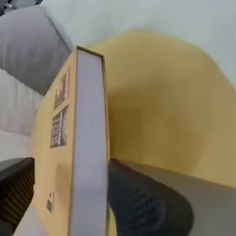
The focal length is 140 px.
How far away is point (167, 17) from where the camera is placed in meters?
0.22

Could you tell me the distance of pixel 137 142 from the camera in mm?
212

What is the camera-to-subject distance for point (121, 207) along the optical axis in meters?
0.09

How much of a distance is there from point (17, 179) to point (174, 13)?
1.015ft

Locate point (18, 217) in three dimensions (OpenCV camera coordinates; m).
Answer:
(-0.059, 0.071, 0.075)

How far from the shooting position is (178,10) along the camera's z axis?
218 mm

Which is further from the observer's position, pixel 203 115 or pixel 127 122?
pixel 127 122

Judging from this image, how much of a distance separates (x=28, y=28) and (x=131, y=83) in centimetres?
31.8

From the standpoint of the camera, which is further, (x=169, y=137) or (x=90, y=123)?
(x=169, y=137)

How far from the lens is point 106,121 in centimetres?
10.7

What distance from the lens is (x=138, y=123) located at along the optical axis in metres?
0.22

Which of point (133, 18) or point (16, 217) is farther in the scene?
point (133, 18)

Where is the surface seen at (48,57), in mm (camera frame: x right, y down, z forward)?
(-172, -153, 316)

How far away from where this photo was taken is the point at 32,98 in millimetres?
321

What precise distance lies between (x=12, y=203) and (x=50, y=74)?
1.087 ft

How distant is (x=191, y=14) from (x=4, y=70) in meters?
0.43

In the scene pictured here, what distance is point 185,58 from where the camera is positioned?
205 mm

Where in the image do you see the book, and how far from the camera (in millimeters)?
[87, 127], 100 millimeters
